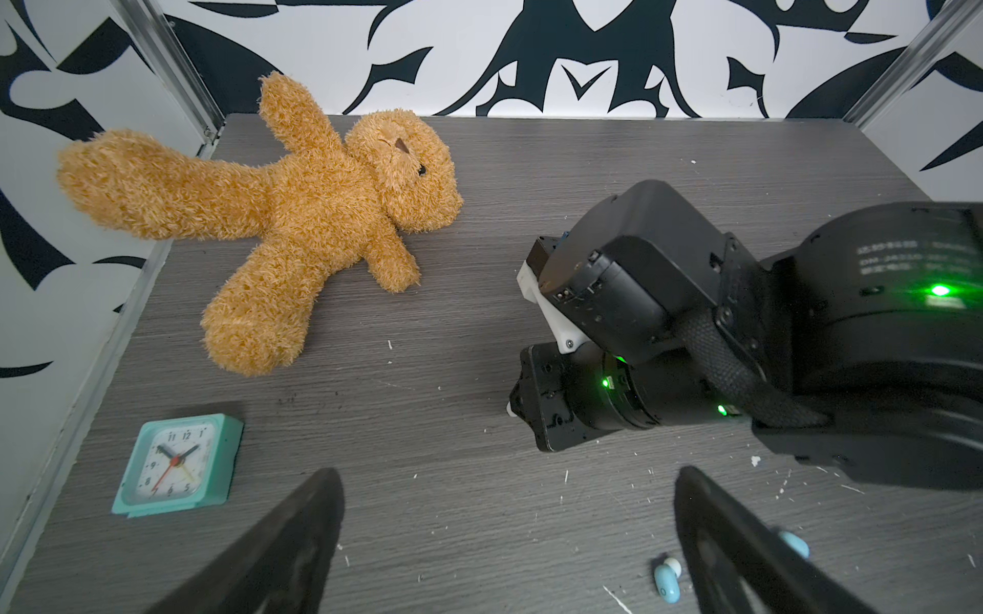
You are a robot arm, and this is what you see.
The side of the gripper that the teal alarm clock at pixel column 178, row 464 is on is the left.
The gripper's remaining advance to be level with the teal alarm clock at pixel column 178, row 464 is 5 inches.
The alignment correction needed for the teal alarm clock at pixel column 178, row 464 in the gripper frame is 10 inches left and 6 inches down.
